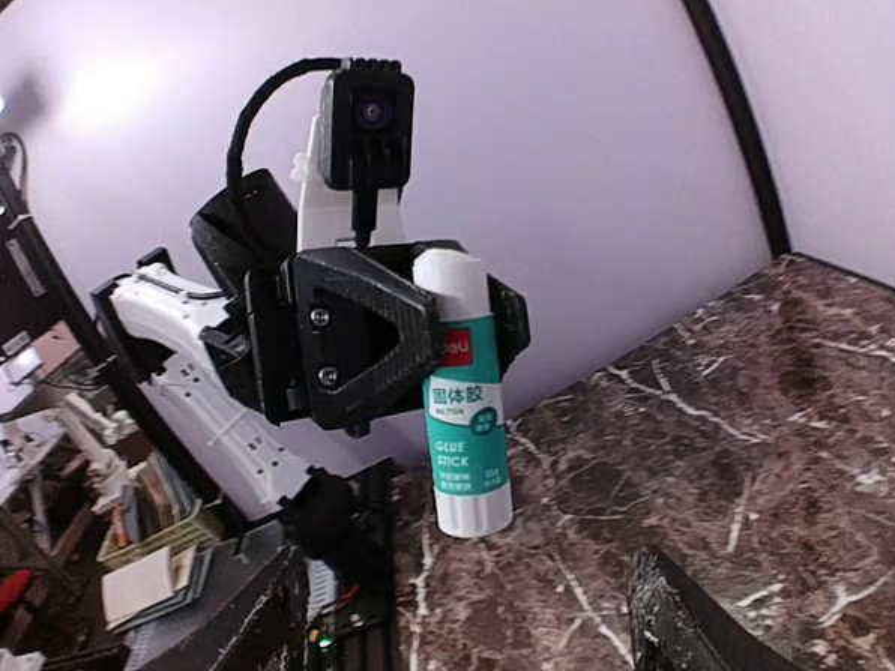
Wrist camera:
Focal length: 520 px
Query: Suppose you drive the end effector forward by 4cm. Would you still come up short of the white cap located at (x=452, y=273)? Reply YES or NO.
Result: YES.
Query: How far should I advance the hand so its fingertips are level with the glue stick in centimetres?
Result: Approx. 5.5cm.
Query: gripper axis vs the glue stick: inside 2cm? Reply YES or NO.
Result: YES.
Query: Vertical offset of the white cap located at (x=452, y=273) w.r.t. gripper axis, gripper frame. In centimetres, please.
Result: Up: 3.6cm.
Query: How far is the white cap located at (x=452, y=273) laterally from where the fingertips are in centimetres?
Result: Left: 0.4cm.
